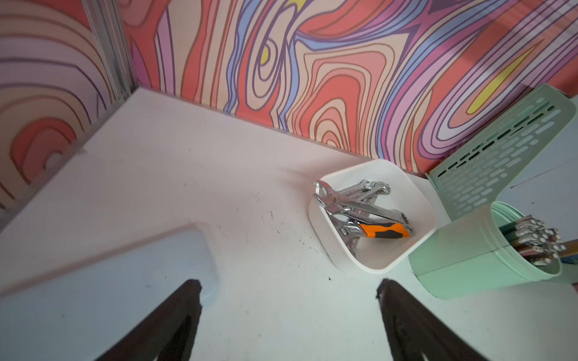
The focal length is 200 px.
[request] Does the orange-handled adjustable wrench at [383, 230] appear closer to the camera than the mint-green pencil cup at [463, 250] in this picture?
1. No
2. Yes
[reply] 1.
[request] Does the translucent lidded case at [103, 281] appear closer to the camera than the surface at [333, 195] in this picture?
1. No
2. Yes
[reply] 2.
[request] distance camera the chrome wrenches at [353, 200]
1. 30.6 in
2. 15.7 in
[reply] 2.
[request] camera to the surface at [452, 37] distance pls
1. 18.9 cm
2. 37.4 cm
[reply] 2.
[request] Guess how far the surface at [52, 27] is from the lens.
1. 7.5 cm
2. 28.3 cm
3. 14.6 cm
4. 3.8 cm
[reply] 2.
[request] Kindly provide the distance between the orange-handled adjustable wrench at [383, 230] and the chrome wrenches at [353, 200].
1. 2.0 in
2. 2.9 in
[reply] 2.
